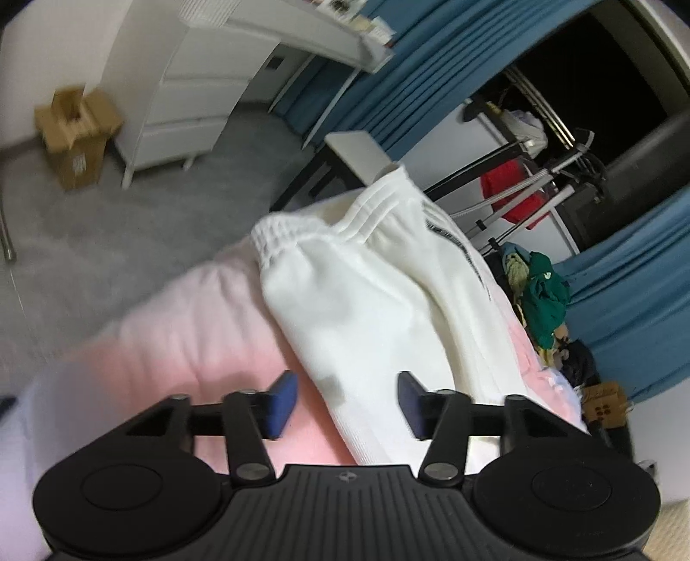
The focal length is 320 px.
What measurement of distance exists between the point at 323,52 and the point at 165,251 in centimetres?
100.2

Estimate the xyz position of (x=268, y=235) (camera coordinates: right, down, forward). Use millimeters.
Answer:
(-71, -61, 277)

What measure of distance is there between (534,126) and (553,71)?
0.476 metres

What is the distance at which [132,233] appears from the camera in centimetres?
86.6

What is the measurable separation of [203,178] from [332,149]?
558 millimetres

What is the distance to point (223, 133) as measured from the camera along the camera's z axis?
1385mm

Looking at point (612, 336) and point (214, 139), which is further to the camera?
point (612, 336)

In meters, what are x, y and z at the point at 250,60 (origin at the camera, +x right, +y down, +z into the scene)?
(-0.316, -0.784, 0.775)

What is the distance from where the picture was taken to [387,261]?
351 millimetres

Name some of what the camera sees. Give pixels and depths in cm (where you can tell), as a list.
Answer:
- cardboard box (77, 133)
- white dresser (189, 95): 73.5 cm
- pastel bedspread (180, 341): 21.0 cm

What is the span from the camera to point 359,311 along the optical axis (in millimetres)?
263

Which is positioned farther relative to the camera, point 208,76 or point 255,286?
point 208,76

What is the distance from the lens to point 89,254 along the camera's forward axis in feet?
2.415

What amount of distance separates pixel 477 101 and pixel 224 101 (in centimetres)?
137.0

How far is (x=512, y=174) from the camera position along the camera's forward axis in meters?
1.211

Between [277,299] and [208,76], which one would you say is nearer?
[277,299]

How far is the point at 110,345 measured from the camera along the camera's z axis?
7.10 inches

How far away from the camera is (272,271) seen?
10.32 inches
